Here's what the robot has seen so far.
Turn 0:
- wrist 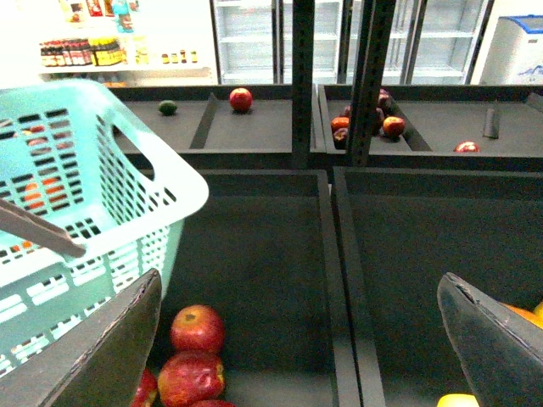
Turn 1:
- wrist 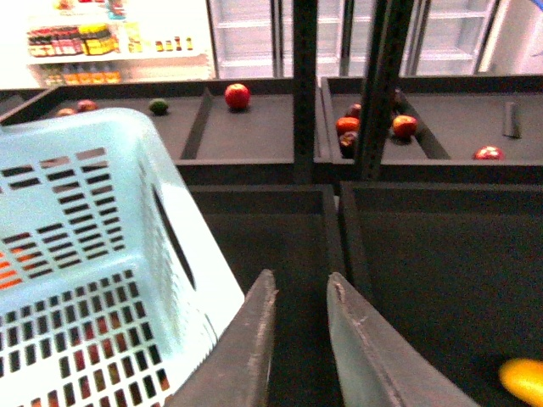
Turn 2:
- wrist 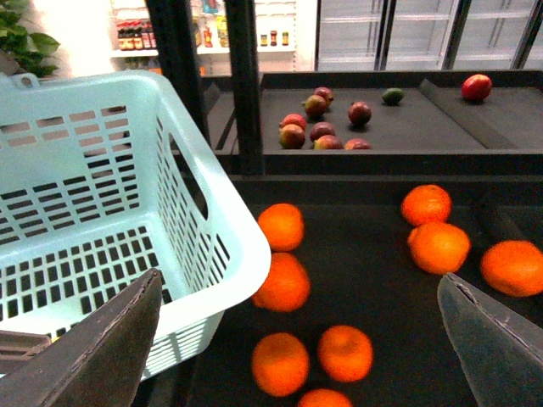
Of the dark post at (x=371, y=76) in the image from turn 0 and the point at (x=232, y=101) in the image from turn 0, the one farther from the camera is the point at (x=232, y=101) in the image from turn 0.
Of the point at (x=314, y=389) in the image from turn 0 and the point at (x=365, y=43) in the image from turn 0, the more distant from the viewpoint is the point at (x=365, y=43) in the image from turn 0.
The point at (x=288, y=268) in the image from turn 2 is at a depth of 0.49 metres.
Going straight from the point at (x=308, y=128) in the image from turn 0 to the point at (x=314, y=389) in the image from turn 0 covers 0.60 metres.
